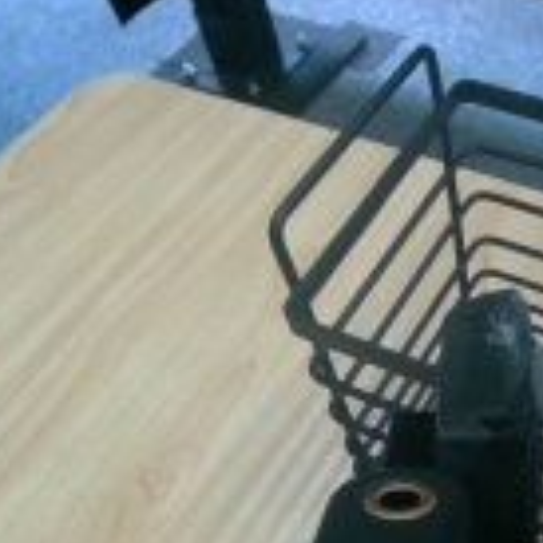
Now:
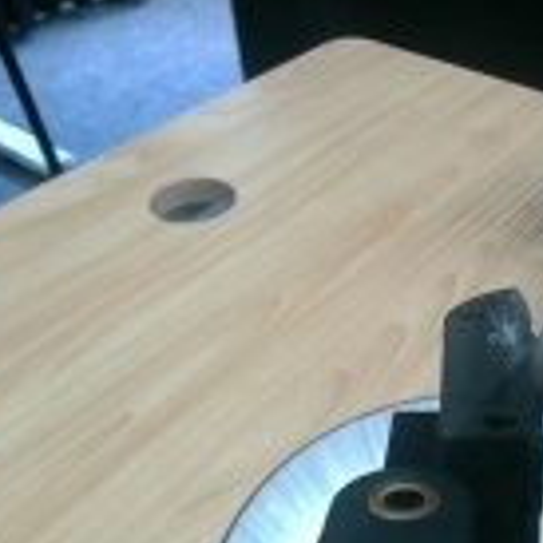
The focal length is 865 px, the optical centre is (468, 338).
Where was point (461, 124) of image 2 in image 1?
[264, 248]
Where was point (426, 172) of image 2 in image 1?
[200, 376]
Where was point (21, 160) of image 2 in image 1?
out of view
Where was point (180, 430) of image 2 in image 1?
out of view
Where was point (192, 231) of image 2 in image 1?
out of view
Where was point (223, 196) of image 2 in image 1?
out of view
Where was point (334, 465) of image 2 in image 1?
out of view
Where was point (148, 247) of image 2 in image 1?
out of view
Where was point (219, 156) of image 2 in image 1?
out of view
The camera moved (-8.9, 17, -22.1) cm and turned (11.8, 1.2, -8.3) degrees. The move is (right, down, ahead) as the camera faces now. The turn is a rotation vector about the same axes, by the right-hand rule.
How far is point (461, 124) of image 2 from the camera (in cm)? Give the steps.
In image 1: (264, 248)
Lens distortion: small
With the camera's turn undone = (264, 248) rotated by (-11.8, -1.2, 8.3) degrees = (248, 396)
Parallax in y = 396 - 124 = 272 px
Pixels from centre = 396 - 338 = 58 px
Depth = (focal length * move down - pixels from centre * move ahead) / parallax = (865 * 17 - 58 * (-22.1)) / 272 = (14705 - (-1281.8)) / 272 = 15986.8 / 272 = 58.8 cm
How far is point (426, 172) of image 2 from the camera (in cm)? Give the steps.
In image 1: (200, 376)
Lens distortion: small
With the camera's turn undone = (200, 376) rotated by (-11.8, -1.2, 8.3) degrees = (157, 517)
Parallax in y = 517 - 172 = 345 px
Pixels from centre = 517 - 338 = 179 px
Depth = (focal length * move down - pixels from centre * move ahead) / parallax = (865 * 17 - 179 * (-22.1)) / 345 = (14705 - (-3955.9)) / 345 = 18660.9 / 345 = 54.1 cm
